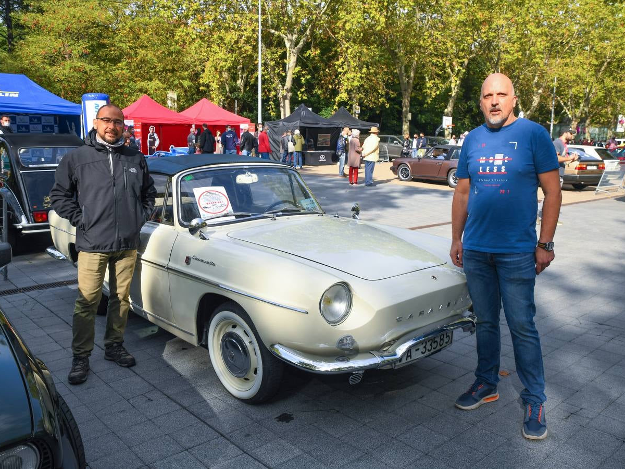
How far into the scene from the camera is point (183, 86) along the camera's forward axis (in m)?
34.0

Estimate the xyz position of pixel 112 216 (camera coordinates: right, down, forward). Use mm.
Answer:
(-1435, -133, 4052)

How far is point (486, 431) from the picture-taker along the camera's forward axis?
3.40m

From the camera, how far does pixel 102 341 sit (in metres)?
4.94

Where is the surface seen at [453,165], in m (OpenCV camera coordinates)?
(4.84, -2.34, 19.05)

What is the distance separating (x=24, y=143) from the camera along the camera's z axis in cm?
896

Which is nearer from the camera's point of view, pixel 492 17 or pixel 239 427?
pixel 239 427

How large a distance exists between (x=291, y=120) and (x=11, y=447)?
27553 mm

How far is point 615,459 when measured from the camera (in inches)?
121

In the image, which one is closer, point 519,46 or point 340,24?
point 340,24

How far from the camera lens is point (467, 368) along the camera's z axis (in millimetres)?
4399

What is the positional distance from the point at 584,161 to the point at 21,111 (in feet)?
58.3

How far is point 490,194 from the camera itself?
10.9 ft

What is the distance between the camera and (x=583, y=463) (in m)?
3.05

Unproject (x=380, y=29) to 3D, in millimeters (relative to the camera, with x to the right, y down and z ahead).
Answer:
(4204, -12539, 34268)

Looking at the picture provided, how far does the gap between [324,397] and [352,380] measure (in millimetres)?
637

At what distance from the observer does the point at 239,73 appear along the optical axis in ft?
123

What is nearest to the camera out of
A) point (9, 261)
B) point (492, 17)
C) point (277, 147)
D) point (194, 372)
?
point (9, 261)

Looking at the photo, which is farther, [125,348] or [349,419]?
[125,348]

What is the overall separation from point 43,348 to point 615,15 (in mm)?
45914

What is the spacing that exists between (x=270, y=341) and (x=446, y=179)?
16871 mm

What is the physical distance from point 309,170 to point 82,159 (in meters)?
22.3

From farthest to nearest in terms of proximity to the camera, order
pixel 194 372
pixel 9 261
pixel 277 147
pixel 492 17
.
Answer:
pixel 492 17, pixel 277 147, pixel 194 372, pixel 9 261
